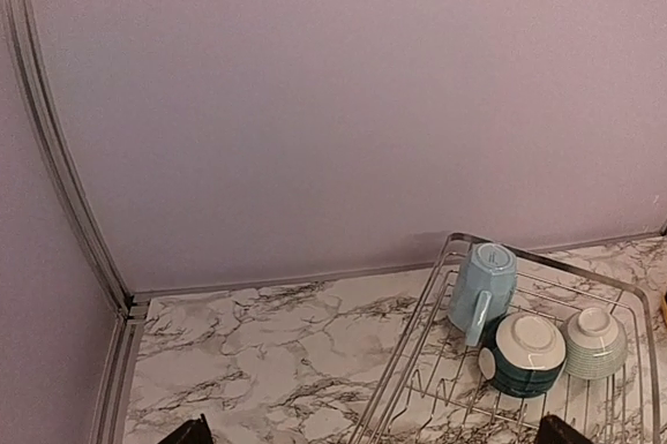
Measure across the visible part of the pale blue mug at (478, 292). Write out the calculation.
True size ~ 7.7 cm
Edges: (454, 285), (510, 303)
Size in pixels = sqrt((510 - 454)**2 + (303 - 285)**2) = 59 px
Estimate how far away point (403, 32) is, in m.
0.43
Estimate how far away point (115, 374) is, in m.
0.48
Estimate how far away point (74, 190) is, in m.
0.44
